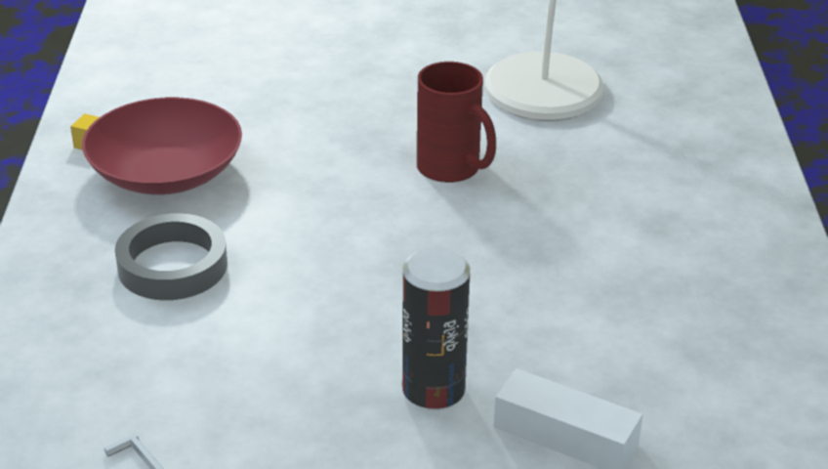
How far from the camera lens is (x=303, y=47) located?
168.5cm

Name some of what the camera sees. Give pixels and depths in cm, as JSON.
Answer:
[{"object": "bowl", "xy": [162, 144], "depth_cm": 150.7}]

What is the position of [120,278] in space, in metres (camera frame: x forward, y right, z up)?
(1.326, -0.269, -0.041)

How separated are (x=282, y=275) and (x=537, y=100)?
38.3cm

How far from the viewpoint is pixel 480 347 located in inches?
49.63

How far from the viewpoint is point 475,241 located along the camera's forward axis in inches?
54.49

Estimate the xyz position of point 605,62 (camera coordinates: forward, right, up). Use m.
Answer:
(1.665, 0.221, 0.198)

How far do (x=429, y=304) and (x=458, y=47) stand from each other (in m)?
0.627

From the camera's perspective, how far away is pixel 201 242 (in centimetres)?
137.0

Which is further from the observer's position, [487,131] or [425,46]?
[425,46]

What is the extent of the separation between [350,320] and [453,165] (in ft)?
0.788

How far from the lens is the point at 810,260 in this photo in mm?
1366

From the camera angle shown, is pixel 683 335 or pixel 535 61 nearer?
pixel 683 335

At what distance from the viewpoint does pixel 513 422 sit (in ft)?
3.825

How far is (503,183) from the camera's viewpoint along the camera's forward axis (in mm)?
1464

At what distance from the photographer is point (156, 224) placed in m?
1.362

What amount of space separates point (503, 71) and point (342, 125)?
7.74 inches

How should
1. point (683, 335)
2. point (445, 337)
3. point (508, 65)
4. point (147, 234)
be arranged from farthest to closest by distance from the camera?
point (508, 65) → point (147, 234) → point (683, 335) → point (445, 337)
